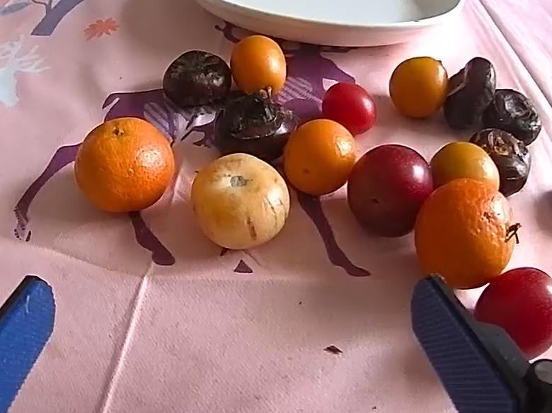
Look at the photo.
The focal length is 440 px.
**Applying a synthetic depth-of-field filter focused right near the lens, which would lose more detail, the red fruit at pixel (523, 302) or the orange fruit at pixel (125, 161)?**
the orange fruit

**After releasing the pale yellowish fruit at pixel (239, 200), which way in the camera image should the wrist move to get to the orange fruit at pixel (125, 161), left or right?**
left

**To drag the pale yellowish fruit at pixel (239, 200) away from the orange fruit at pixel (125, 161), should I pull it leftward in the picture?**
no

